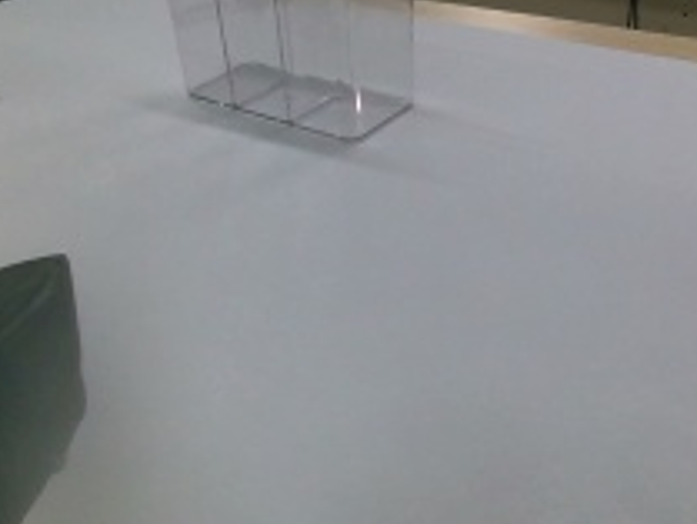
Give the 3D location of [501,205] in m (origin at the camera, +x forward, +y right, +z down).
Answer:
(0.306, 0.065, -0.024)

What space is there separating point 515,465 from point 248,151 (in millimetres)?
217

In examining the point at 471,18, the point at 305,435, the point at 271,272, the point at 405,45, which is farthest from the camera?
the point at 471,18

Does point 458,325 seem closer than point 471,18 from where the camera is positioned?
Yes

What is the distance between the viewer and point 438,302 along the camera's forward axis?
25.9 centimetres

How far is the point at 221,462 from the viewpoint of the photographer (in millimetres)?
210

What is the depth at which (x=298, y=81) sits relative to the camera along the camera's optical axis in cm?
35.8

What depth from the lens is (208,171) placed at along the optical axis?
34.7 cm

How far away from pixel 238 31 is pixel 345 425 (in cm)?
23.0

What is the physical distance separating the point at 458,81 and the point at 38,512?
312 millimetres

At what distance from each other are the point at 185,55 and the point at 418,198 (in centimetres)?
17.5

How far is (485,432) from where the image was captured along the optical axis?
21.1 cm

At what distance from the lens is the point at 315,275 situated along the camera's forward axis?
0.28 m

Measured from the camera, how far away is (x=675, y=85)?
15.43 inches

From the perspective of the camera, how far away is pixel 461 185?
322 millimetres

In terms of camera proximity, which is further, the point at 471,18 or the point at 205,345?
the point at 471,18

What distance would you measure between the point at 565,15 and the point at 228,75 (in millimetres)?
1313

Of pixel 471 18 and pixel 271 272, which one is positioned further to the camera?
pixel 471 18

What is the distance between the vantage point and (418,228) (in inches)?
11.69

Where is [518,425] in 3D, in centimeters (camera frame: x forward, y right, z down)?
(21.2, 5.0, 4.7)

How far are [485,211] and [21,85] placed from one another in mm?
320

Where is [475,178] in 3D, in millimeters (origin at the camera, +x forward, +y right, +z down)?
(324, 57, -38)

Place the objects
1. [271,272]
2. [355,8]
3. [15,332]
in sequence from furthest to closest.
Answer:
[355,8] > [271,272] > [15,332]
